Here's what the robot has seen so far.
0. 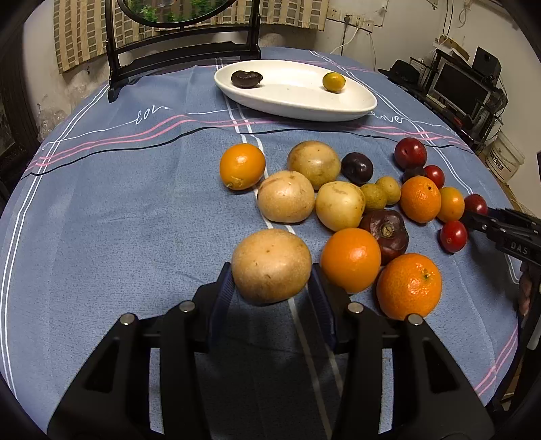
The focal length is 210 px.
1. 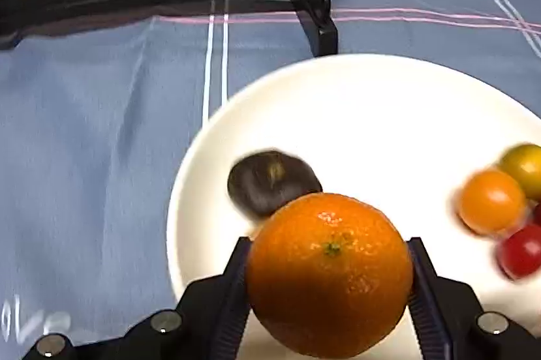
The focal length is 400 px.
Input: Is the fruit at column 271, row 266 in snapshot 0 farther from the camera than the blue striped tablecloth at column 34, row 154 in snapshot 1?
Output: No
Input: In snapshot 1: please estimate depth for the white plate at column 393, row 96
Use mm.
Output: 272
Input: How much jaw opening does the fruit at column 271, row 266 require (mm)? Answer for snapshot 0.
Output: 42
